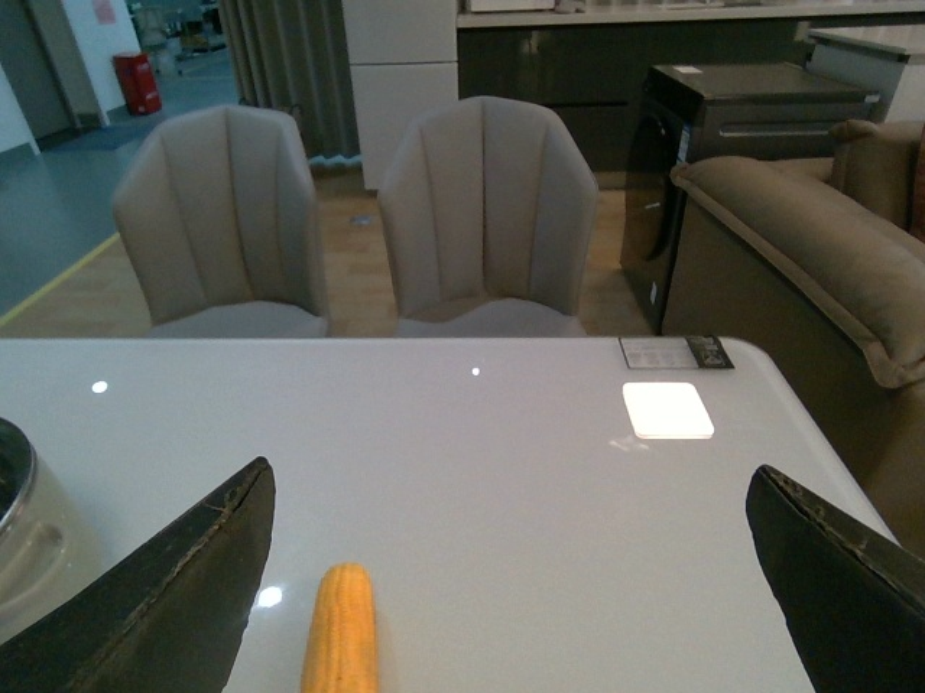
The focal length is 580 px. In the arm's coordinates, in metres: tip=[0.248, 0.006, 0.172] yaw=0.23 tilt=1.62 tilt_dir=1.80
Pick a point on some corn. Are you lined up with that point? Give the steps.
Corn: pixel (343, 628)
Where the gripper would land if lowered vertically: below the picture
Offset right in the picture ≈ -0.099 m
Offset up in the picture ≈ 0.182 m
Picture right, in the arm's axes = (cos(yaw), sin(yaw)) = (cos(0.23), sin(0.23)) = (0.974, 0.228)
Picture up, in the arm's axes = (-sin(yaw), cos(yaw)) = (-0.228, 0.974)
Move = offset right · picture right + offset up · picture up = -0.099 · (0.974, 0.228) + 0.182 · (-0.228, 0.974) = (-0.138, 0.155) m
New position = tip + move = (0.248, 0.006) + (-0.138, 0.155) = (0.110, 0.161) m
Distance to move = √((-0.138)² + 0.155²) = 0.208 m
Lined up (within 0.02 m)? 0.208 ≥ 0.02, so no
